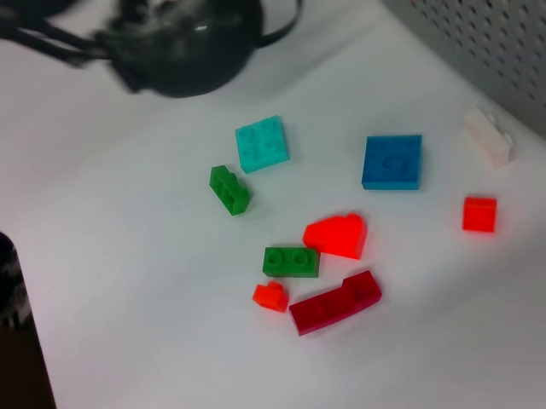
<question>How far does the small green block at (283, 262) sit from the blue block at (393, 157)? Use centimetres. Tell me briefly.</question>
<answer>Around 8.9 cm.</answer>
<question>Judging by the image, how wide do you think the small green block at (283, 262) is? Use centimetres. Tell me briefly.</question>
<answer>1.7 cm wide.</answer>
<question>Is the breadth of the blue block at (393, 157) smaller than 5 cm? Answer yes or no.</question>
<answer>yes</answer>
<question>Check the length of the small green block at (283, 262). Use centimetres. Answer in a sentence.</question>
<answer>It comes to about 3.2 cm.</answer>
